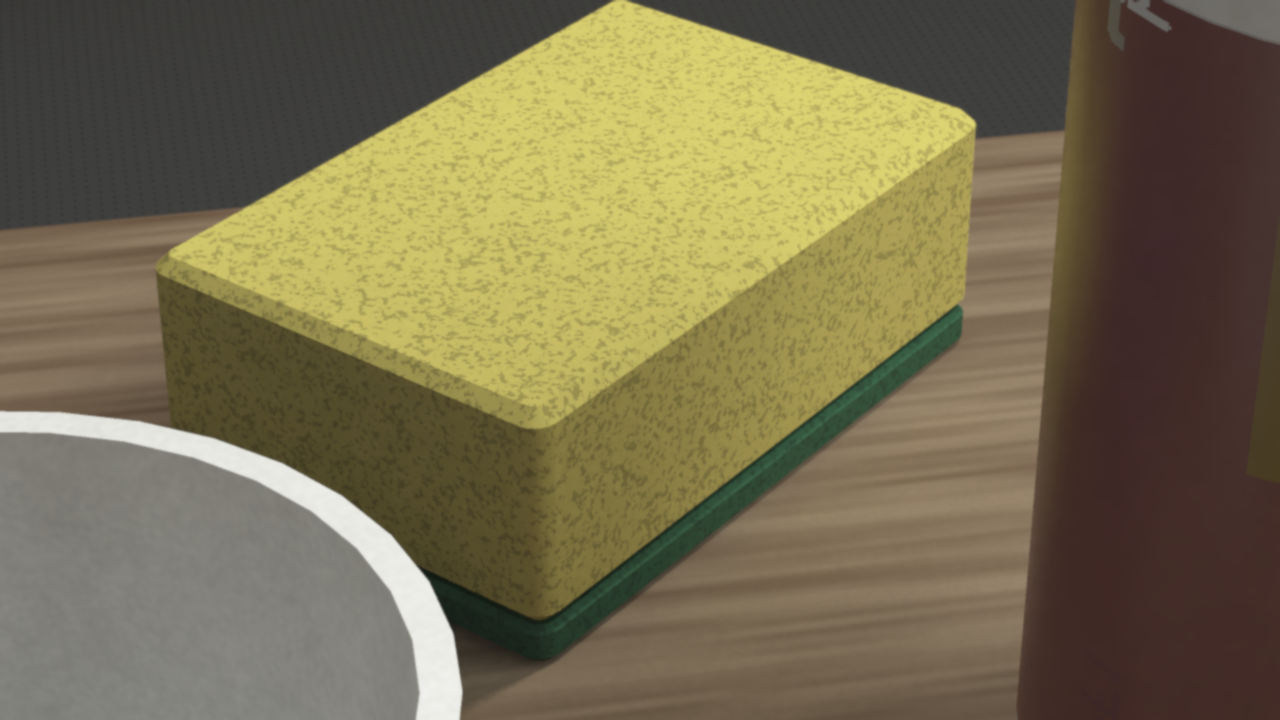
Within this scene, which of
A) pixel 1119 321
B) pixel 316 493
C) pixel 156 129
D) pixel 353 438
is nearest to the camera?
pixel 316 493

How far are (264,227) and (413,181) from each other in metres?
0.02

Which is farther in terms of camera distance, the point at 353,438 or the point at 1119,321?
the point at 353,438

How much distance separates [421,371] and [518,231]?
3.7 cm

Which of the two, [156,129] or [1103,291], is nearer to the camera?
[1103,291]

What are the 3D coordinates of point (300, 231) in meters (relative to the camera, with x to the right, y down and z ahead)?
(-0.047, -0.018, 0.419)

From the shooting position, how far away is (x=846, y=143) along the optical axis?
17.37 inches

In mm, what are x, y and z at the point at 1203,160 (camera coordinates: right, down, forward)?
(56, -20, 297)

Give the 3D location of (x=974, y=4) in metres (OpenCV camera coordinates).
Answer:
(0.244, -0.259, 2.190)

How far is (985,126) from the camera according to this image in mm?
2027

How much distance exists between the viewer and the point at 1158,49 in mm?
297

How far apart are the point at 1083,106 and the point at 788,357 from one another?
117 mm

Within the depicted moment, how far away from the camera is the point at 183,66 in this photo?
210.4cm

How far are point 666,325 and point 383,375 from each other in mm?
38

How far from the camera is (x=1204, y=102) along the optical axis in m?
0.29

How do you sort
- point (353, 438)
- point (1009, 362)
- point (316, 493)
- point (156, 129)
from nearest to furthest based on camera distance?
1. point (316, 493)
2. point (353, 438)
3. point (1009, 362)
4. point (156, 129)

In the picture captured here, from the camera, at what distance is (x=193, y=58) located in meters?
2.12

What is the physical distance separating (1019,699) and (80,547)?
0.15m

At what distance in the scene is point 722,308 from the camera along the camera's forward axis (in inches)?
15.98

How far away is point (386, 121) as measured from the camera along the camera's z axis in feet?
6.67

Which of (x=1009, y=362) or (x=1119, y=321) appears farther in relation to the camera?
(x=1009, y=362)

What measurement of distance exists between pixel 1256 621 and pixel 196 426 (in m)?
0.17

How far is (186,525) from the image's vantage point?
243 millimetres
